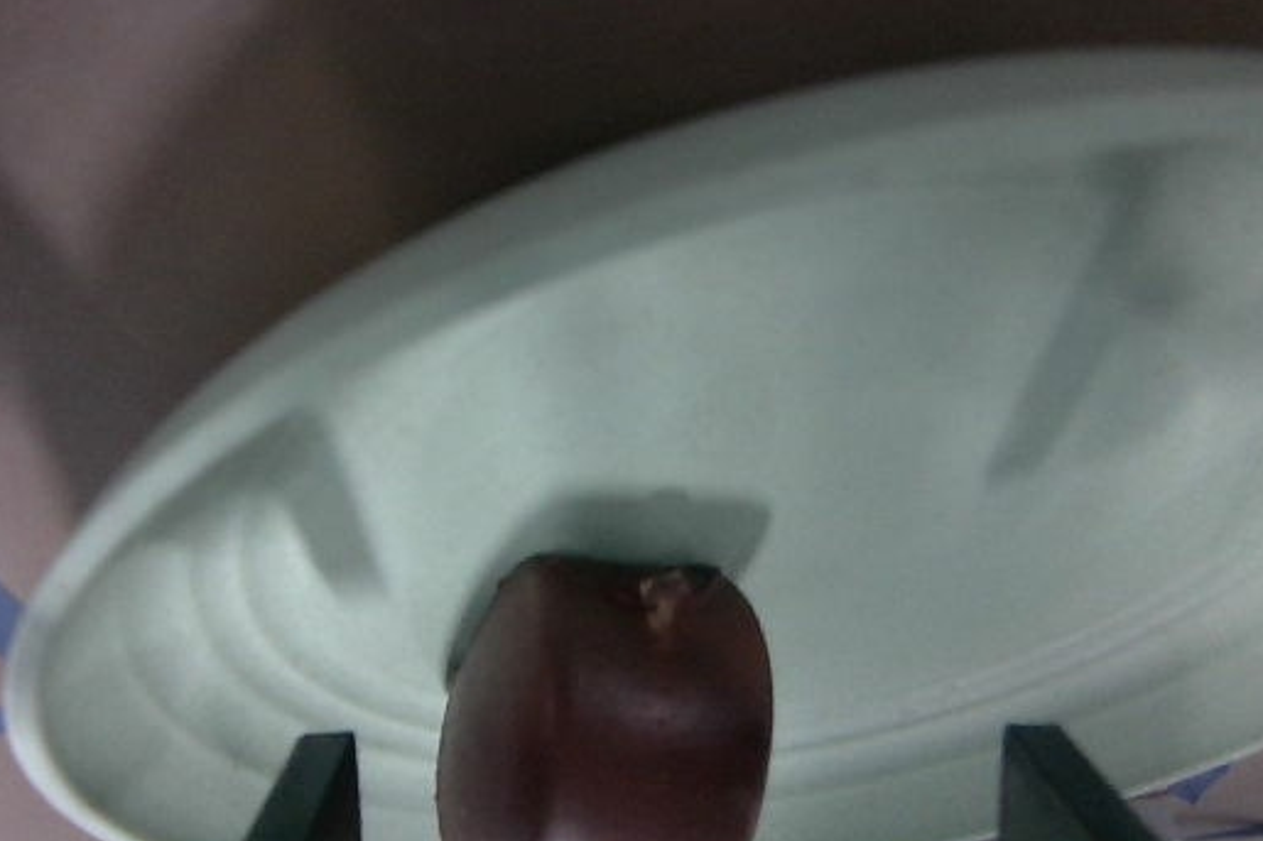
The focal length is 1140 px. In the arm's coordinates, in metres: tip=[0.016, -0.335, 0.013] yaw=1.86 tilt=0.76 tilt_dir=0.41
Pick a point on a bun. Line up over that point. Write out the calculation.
Bun: at (609, 744)
Where the gripper would land: (673, 765)
Gap right in the image ≈ -0.010 m
Gap up in the image ≈ 0.026 m
Image right, in the arm's axes = (cos(yaw), sin(yaw)) = (cos(1.86), sin(1.86)) = (-0.285, 0.958)
Image up, in the arm's axes = (-sin(yaw), cos(yaw)) = (-0.958, -0.285)
Move = gap right × image right + gap up × image up = -0.010 × (-0.285, 0.958) + 0.026 × (-0.958, -0.285) = (-0.022, -0.017) m
New position = tip + move = (0.016, -0.335) + (-0.022, -0.017) = (-0.006, -0.352) m
Length of the move = √((-0.022)² + (-0.017)²) = 0.028 m
Lined up already (within 0.02 m)? 0.028 ≥ 0.02, so no
